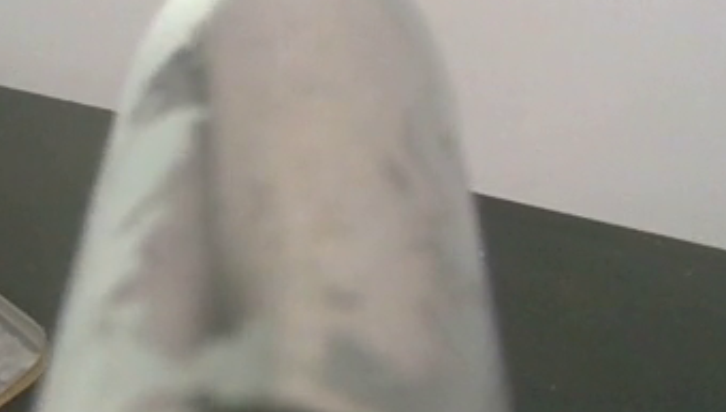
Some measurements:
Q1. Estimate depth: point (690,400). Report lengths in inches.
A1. Roughly 16.8 inches

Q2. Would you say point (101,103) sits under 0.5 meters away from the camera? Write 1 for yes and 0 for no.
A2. 0

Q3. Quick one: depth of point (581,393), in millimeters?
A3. Roughly 431 millimeters

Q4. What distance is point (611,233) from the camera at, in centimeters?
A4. Roughly 52.6 centimeters

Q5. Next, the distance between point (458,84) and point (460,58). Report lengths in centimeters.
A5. Roughly 1.6 centimeters

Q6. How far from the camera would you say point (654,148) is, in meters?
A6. Roughly 0.518 meters

